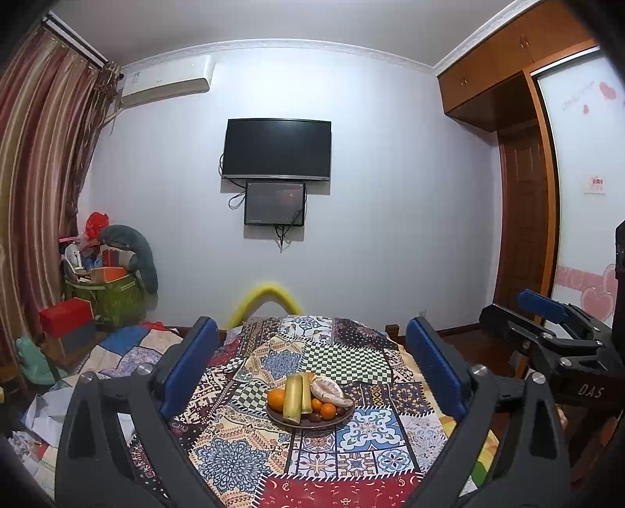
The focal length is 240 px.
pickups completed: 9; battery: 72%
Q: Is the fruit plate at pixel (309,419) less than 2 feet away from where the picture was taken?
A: yes
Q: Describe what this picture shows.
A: A room with a patterned cloth in front holding a plate of fruit, two dark screens on a white wall, a striped curtain on the left, and dark gripper arms with blue pads in the foreground.
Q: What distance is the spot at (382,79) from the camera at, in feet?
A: I'd estimate 5.1 feet.
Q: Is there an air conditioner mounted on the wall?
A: Yes, near the curtain.
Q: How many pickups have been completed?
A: 9 pickups have been completed.
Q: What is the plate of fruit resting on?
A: A patchwork-patterned cloth.
